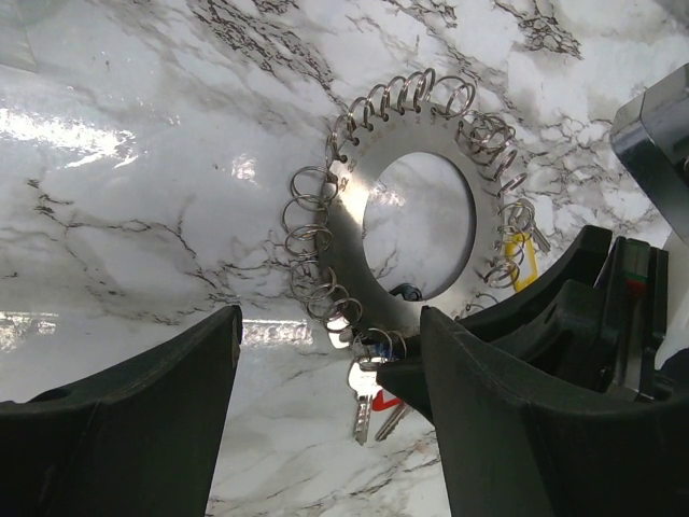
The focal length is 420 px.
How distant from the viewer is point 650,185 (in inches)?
4.39

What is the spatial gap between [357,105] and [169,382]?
0.171 m

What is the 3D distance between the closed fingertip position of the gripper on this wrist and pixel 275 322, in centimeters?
7.0

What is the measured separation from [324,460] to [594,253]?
7.03 inches

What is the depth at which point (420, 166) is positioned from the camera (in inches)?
9.53

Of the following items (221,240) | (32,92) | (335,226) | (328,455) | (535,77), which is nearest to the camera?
(32,92)

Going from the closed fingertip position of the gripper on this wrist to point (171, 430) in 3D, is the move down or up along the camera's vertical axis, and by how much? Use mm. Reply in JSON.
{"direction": "down", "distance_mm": 18}

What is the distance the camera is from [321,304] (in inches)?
8.79

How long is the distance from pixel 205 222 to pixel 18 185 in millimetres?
67

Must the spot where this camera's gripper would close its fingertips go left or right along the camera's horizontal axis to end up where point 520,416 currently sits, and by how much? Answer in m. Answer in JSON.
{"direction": "right", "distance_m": 0.033}

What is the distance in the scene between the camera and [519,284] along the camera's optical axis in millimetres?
302

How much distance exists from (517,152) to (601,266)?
0.147 metres

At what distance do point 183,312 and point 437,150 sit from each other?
0.539ft

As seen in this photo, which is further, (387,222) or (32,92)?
(387,222)

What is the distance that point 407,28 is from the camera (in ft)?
0.733

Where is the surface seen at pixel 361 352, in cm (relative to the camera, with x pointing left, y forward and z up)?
(-0.8, 24.1, -5.1)

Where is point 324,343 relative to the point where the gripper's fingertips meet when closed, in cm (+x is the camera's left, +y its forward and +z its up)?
(0.6, 7.9, -2.4)

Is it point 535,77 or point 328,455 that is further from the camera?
point 535,77

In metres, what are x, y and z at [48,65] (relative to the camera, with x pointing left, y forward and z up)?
(0.108, 0.151, 0.072)

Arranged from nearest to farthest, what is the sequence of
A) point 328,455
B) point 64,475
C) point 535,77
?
point 64,475 → point 328,455 → point 535,77

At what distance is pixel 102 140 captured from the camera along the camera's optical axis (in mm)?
162

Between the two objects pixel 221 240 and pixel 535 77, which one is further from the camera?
pixel 535 77

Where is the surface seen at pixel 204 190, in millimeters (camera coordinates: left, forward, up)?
(63, 185, 32)

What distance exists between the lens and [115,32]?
0.159m

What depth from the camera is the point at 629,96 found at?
0.337 m

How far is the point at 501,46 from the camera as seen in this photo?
259 millimetres

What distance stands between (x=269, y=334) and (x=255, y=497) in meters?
0.090
